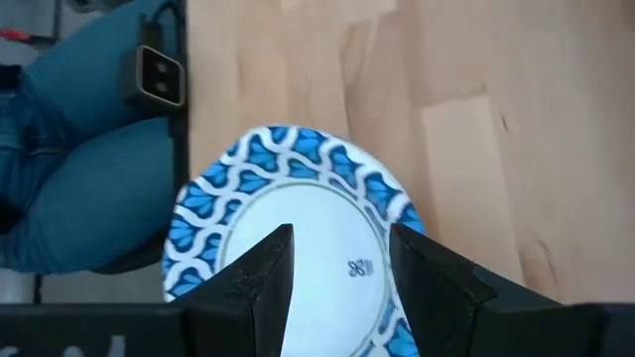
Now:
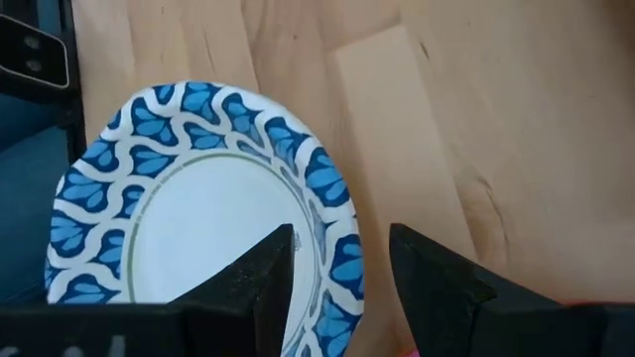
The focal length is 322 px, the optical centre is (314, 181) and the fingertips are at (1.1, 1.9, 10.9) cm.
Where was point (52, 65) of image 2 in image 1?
[173, 87]
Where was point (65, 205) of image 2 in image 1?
[184, 211]
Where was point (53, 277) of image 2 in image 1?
[169, 267]
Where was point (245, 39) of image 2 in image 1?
[341, 85]
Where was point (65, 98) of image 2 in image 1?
[176, 112]
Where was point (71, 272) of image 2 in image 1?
[182, 264]
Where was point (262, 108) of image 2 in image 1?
[363, 162]
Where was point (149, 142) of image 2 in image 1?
[256, 168]
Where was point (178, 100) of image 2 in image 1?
[290, 142]
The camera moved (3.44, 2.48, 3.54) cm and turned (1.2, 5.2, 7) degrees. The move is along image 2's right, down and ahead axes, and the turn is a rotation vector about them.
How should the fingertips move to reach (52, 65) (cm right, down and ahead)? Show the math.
In image 1: (173, 87)
Lens distortion: small
With the camera's turn undone = (173, 87) rotated by (-1.2, -5.2, -7) degrees = (127, 110)
Shift in x = 127 - 52 = 75 px
Pixels from centre = 127 - 314 = -187 px
Depth = (focal length * move right - pixels from centre * move ahead) / shift = (322 * 3.44 - (-187) * 3.54) / 75 = (1107.68 - (-661.98)) / 75 = 1769.66 / 75 = 23.6 cm
Right of the camera: about -19.5 cm
Down from the camera: about -8.6 cm
Offset = (right, down, depth) - fingertips = (-19.5, -8.6, 23.6) - (1.1, 1.9, 10.9) = (-20.6, -10.5, 12.7) cm
If I closed now, would that point be between the fingertips? no
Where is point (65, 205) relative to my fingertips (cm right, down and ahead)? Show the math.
In image 1: (184, 211)
Lens distortion: small
With the camera's turn undone = (184, 211) rotated by (-1.2, -5.2, -7) degrees = (154, 237)
Shift in x = 154 - 65 = 89 px
Pixels from centre = 154 - 314 = -160 px
Depth = (focal length * move right - pixels from centre * move ahead) / shift = (322 * 3.44 - (-160) * 3.54) / 89 = (1107.68 - (-566.4)) / 89 = 1674.08 / 89 = 18.8 cm
Right of the camera: about -14.7 cm
Down from the camera: about 1.5 cm
Offset = (right, down, depth) - fingertips = (-14.7, 1.5, 18.8) - (1.1, 1.9, 10.9) = (-15.8, -0.4, 7.9) cm
If I closed now, would that point be between the fingertips? no
